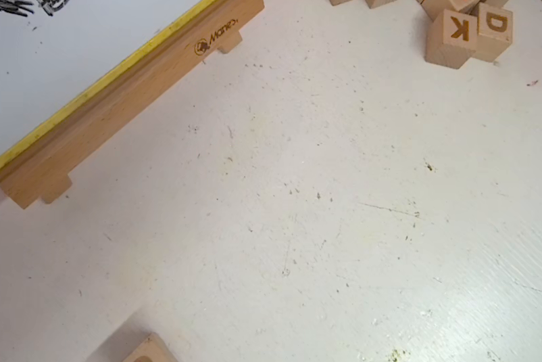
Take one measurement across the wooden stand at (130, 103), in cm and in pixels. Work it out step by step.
True size ≈ 18.6 cm
Edges: (10, 197), (262, 0)
Size in the image = √((262 - 10)² + (197 - 0)²) = 320 px
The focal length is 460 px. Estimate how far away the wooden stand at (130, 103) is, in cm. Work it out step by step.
Distance from the camera = focal length × true size / size in the image = 460 × 18.6 / 320 = 26.7 cm
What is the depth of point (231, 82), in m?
0.340
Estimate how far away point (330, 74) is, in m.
0.356
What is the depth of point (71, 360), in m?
0.265
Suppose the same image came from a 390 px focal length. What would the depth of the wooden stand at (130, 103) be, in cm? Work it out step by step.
Distance from the camera = focal length × true size / size in the image = 390 × 18.6 / 320 = 22.7 cm
